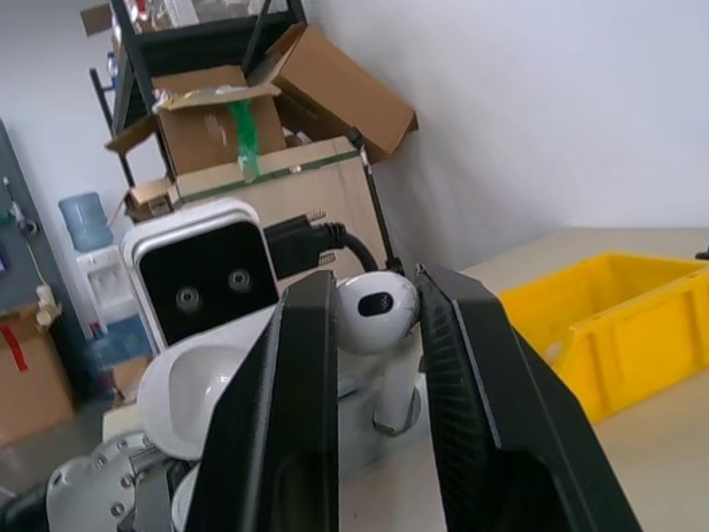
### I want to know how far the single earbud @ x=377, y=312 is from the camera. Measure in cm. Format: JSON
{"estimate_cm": 9.7}

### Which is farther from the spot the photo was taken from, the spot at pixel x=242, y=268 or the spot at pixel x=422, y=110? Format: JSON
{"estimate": "spot at pixel x=422, y=110"}

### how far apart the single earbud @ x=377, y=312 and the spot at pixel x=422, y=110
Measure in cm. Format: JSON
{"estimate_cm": 109.5}

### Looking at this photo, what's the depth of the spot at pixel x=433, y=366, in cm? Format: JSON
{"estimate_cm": 8.2}

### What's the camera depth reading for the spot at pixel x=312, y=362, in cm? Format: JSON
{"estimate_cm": 6.7}

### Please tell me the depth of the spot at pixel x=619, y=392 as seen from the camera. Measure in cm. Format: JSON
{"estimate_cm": 37.3}

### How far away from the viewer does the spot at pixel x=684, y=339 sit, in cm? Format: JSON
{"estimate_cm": 38.7}

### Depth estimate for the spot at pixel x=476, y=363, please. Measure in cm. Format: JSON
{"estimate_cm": 6.6}

